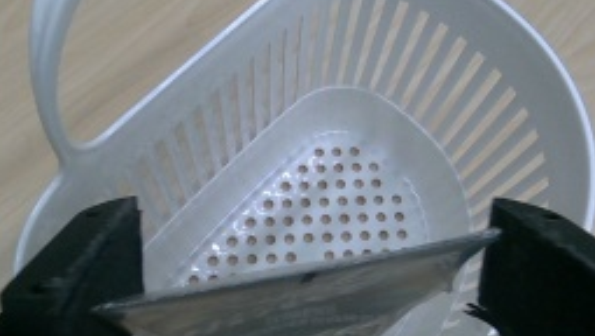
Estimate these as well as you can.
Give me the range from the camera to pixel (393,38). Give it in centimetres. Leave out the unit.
20.1
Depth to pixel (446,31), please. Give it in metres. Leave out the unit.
0.181
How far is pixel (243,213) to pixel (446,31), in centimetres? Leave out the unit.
11.4
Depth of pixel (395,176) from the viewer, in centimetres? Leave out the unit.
24.3
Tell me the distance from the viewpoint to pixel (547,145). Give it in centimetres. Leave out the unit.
15.9
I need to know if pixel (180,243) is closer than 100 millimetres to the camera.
No
